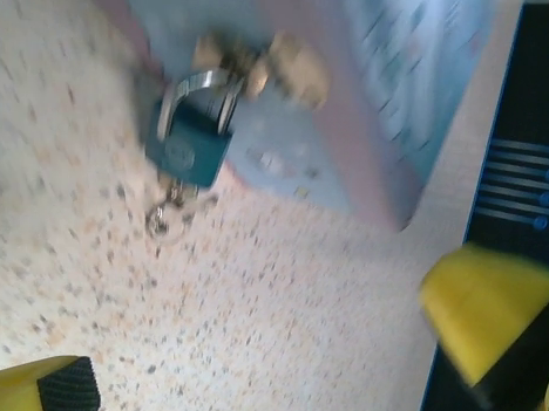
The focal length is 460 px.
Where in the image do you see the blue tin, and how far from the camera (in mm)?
(406, 52), 133 mm

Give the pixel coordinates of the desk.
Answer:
(230,344)

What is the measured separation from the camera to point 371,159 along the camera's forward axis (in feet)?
0.441

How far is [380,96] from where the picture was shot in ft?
0.409

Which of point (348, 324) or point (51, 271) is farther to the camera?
point (348, 324)

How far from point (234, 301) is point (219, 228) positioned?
0.132 feet

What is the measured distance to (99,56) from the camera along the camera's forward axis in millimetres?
139

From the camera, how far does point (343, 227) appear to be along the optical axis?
0.298 m

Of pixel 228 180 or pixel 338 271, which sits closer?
pixel 228 180

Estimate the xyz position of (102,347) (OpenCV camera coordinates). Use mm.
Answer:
(-59, 49, 161)

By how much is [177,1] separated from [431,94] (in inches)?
3.62

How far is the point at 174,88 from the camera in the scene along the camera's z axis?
4.79 inches

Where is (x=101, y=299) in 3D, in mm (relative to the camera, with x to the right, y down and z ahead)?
(-58, 31, 156)

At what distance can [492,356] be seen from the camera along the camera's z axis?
0.178m

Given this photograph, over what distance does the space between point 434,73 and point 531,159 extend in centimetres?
60.9

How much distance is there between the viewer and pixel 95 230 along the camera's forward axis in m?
0.150

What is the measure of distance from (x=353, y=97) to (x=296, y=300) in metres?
0.174

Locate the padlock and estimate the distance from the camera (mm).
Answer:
(188, 152), 144 mm

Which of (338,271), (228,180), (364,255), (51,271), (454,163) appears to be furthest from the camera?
(454,163)

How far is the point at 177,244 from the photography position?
18.0 centimetres
